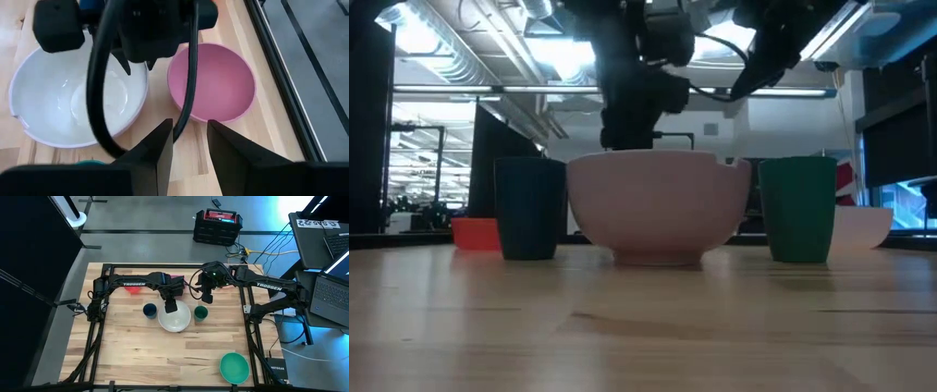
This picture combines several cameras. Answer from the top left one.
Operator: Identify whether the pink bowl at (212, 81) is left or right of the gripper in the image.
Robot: right
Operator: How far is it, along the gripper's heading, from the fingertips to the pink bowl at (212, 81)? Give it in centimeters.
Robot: 25.9
